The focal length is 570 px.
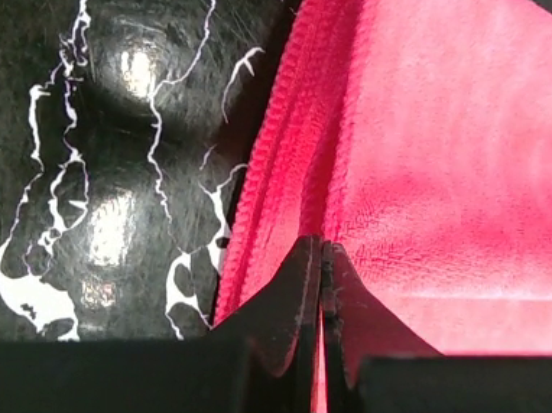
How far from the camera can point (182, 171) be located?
0.194 metres

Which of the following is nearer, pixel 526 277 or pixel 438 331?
pixel 526 277

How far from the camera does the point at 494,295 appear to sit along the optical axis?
0.656 ft

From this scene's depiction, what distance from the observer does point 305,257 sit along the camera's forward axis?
12.5cm

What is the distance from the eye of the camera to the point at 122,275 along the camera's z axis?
198 millimetres

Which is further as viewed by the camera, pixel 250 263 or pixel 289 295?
pixel 250 263

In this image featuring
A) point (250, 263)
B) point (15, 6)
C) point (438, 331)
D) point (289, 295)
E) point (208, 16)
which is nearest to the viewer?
point (289, 295)

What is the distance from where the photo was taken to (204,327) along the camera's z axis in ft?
0.719

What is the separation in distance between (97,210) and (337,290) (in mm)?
109

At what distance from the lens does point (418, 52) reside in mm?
181

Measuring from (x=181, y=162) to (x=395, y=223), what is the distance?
0.243 ft

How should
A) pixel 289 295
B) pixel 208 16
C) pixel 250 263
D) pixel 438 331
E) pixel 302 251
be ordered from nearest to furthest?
pixel 289 295, pixel 302 251, pixel 208 16, pixel 250 263, pixel 438 331

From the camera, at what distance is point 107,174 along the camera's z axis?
184 millimetres

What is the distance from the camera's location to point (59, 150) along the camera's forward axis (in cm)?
17.6

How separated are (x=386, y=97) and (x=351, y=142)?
0.023 m

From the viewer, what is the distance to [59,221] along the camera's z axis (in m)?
0.184

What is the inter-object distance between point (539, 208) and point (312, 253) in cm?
13.0

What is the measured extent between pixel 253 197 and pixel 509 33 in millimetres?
110

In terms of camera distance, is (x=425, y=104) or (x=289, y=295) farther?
(x=425, y=104)

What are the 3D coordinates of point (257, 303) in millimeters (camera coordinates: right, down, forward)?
(-3, 17, 98)

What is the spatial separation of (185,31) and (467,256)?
119 mm

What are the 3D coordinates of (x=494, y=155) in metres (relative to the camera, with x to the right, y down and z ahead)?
(0.084, -0.020, 0.208)

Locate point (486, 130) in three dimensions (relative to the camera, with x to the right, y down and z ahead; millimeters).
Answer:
(79, -29, 205)
